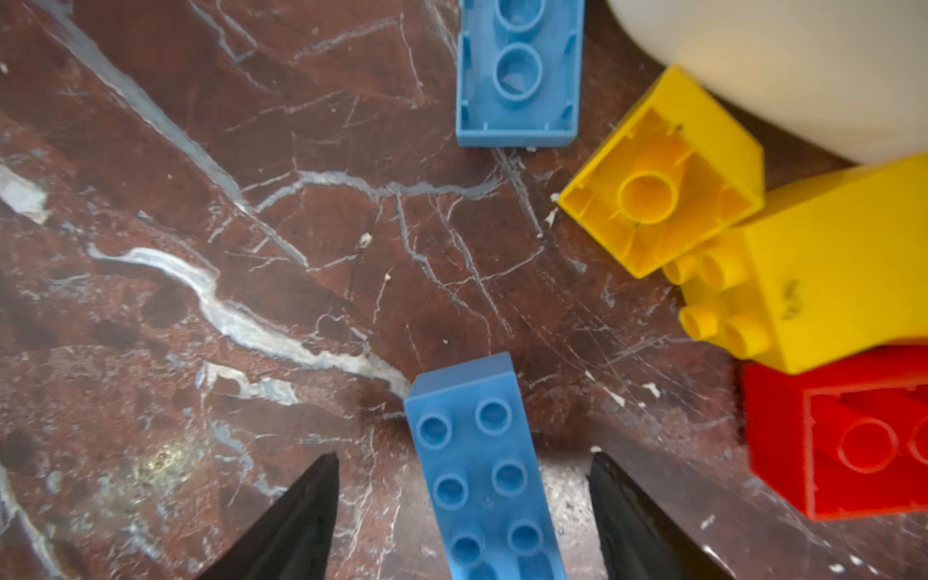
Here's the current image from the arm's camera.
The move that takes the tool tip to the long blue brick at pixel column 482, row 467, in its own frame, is 0.6 cm right, 1.0 cm up and 0.5 cm back.
